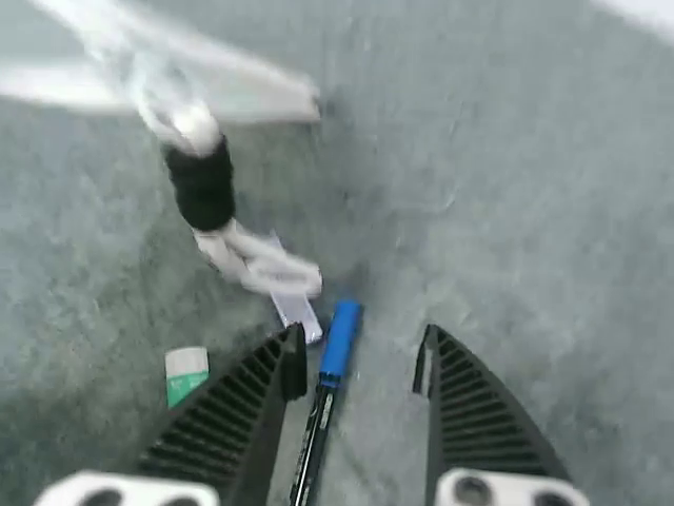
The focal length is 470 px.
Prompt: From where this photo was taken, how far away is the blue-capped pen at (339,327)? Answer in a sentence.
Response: Measured from the camera, the blue-capped pen at (339,327) is 9.5 inches away.

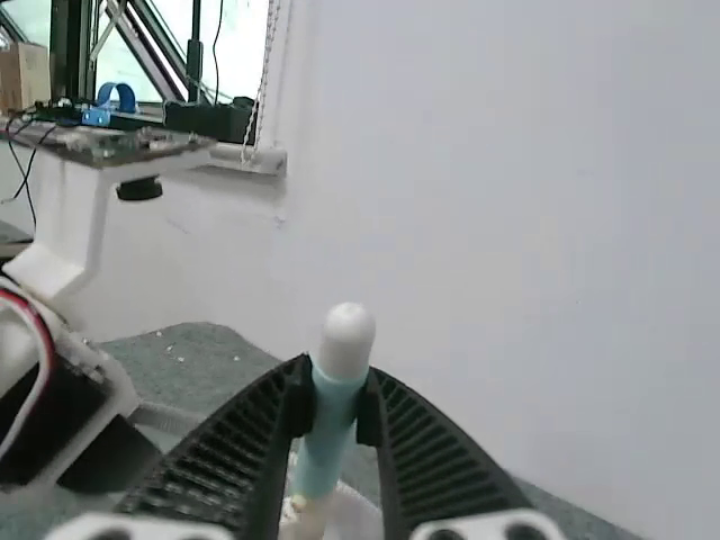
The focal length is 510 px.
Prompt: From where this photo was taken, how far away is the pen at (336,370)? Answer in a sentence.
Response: Measured from the camera, the pen at (336,370) is 4.6 inches away.

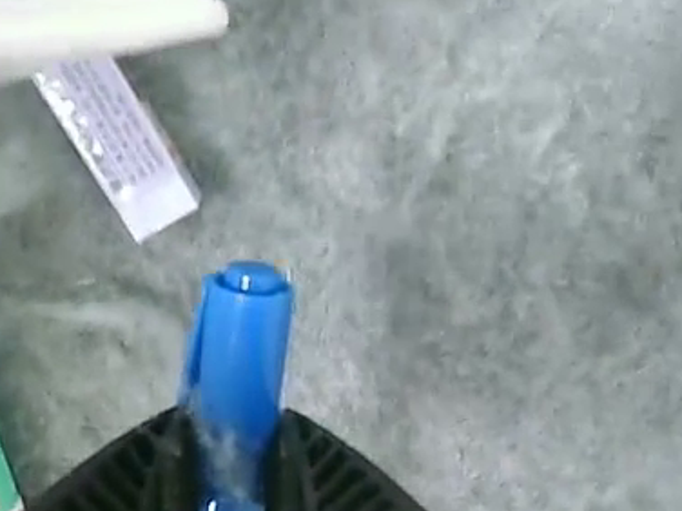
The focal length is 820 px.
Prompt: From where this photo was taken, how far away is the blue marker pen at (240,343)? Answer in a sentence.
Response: Measured from the camera, the blue marker pen at (240,343) is 4.7 inches away.

